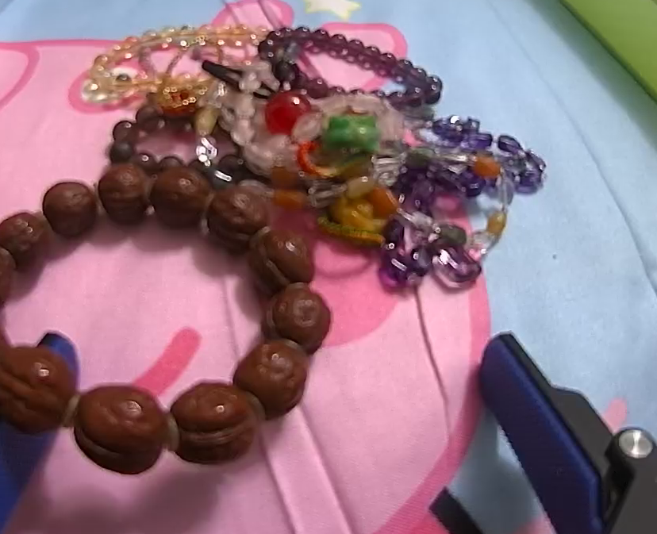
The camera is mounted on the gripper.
Depth to point x=632, y=14, please. Use m. Answer: 0.176m.
Distance from point x=492, y=121 to point x=482, y=243 in m? Answer: 0.056m.
i need the depth for point x=630, y=328
Use m. Answer: 0.125m.
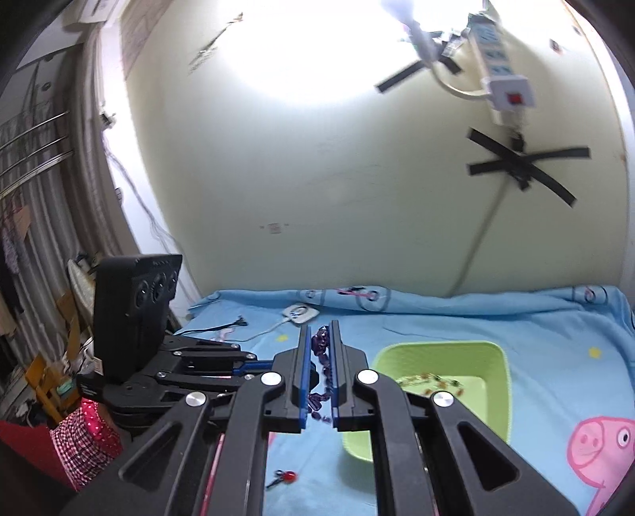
Depth to point x=209, y=321, please. Use m. Answer: 0.683m.
Distance from point x=224, y=299 to point x=320, y=100 in m? Answer: 0.664m.
i need the depth for point x=426, y=300
Use m. Answer: 0.389m.
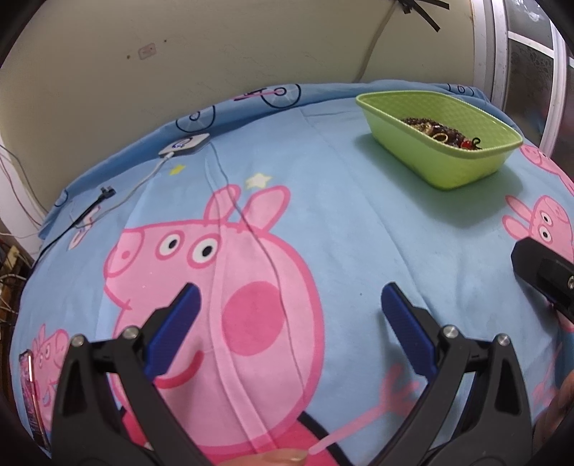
Depth to point x=303, y=42, please. Use m. Answer: 0.283m.
Distance from point x=205, y=161 to point x=438, y=321 in m? Answer: 0.308m.
i need the depth for point x=352, y=212
Use m. Answer: 0.168m.
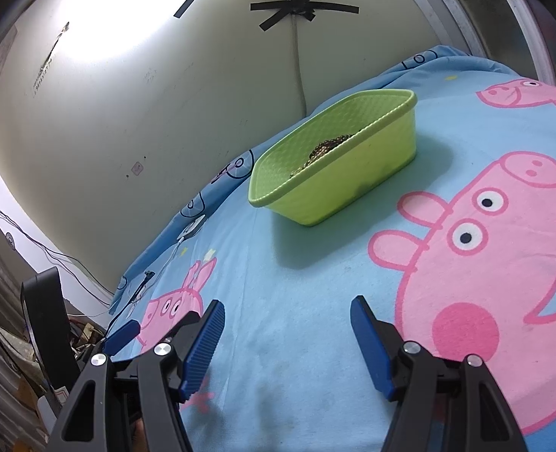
Depth to point x=207, y=86, please. Use m. Answer: 0.388m.
Distance from point x=197, y=301 to point x=207, y=86 in m? Answer: 0.391m.
i need the depth for point x=197, y=301
Use m. Answer: 0.255m.
